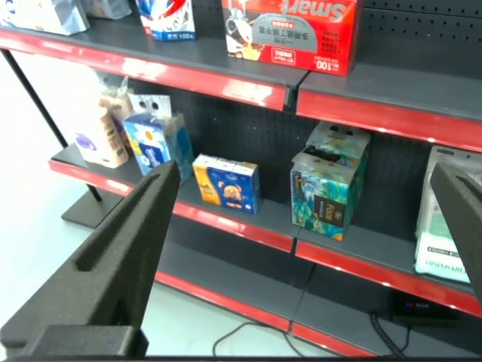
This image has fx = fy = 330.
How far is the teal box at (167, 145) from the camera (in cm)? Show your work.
Physical size ≈ 15.0 cm
Opposite edges: (135, 154), (189, 139)
Size in pixels = √((189 - 135)² + (154 - 139)²) = 56 px
Depth = focal length · physical size / size in pixels = 330 · 15.0 / 56 = 88.4 cm
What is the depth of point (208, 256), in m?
1.160
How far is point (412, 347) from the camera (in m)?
0.964
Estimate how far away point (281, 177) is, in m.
0.947
